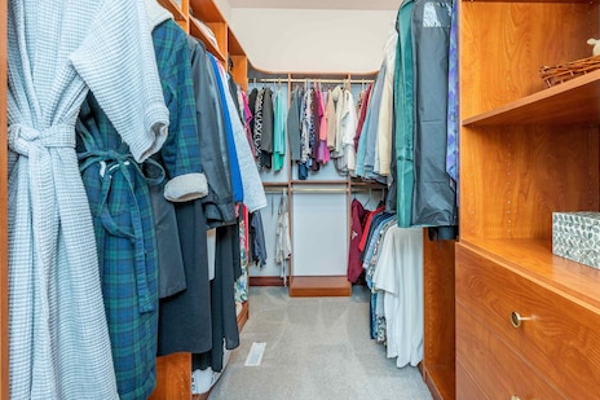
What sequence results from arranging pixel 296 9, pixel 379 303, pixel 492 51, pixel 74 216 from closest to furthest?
pixel 74 216 < pixel 492 51 < pixel 379 303 < pixel 296 9

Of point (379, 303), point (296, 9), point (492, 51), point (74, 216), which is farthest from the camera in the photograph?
point (296, 9)

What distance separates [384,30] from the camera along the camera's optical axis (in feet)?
9.48

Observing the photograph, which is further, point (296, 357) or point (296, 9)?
point (296, 9)

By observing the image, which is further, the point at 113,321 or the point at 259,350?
the point at 259,350

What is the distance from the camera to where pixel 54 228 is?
0.75 meters

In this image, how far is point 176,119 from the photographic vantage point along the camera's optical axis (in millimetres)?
1029

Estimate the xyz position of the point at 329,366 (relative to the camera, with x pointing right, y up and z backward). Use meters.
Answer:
(0.17, -0.87, -1.76)

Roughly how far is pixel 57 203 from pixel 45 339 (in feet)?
0.90

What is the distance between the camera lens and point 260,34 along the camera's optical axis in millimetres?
2997

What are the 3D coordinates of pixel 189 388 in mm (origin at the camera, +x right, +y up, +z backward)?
(-426, -742, -1397)

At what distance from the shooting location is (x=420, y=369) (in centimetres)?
165

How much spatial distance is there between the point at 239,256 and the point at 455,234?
0.96m

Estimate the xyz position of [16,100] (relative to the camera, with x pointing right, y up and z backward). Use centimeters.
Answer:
(-60, 22, -74)

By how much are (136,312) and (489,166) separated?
1.08 metres

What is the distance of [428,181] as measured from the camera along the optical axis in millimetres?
1050

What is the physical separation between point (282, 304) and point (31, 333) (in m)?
2.04

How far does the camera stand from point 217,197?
3.67 feet

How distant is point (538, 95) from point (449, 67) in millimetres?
454

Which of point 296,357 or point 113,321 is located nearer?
point 113,321

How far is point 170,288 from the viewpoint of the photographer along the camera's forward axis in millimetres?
1017

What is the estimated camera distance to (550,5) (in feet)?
2.93

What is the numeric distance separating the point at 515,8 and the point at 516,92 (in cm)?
26
